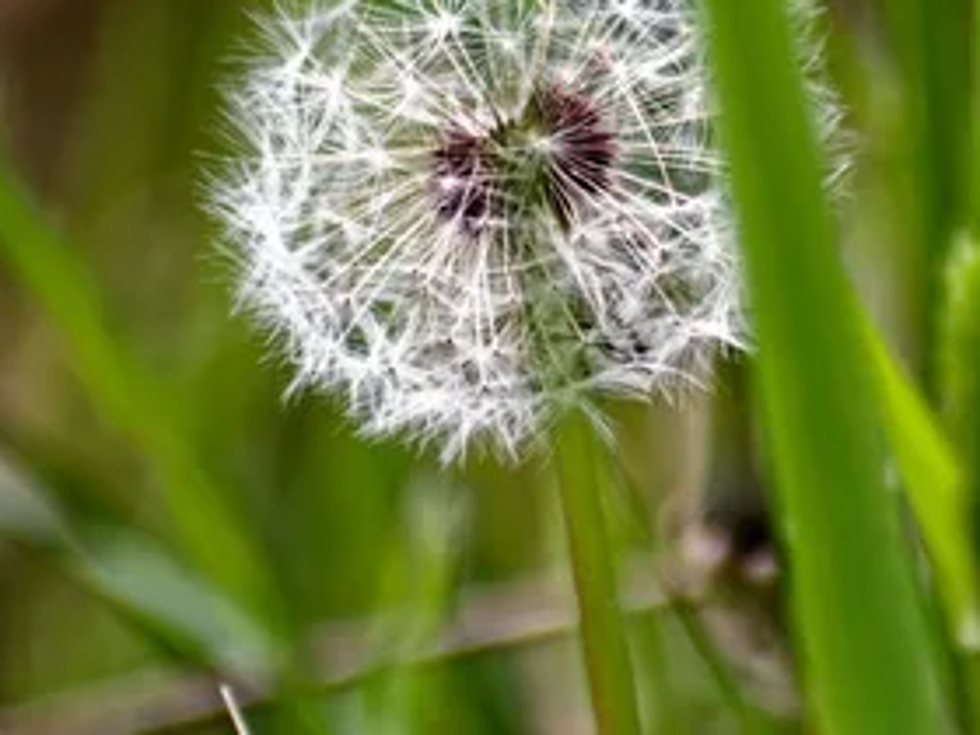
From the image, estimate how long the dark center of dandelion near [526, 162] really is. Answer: Approximately 0.5 inches
